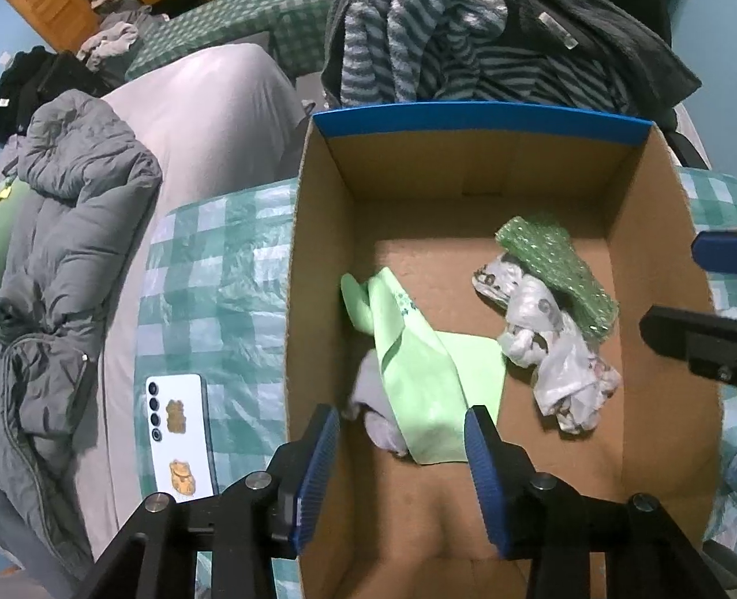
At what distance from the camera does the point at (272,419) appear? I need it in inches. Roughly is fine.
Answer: It's 11 inches away.
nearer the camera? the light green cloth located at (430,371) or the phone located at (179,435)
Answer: the light green cloth
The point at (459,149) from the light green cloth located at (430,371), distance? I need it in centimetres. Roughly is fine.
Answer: Estimated: 15 centimetres.
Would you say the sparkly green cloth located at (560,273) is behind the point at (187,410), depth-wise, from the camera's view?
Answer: No.
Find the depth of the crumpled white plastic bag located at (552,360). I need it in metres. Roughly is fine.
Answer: The depth is 0.20 metres.
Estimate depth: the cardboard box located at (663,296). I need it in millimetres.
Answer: Around 171 millimetres.
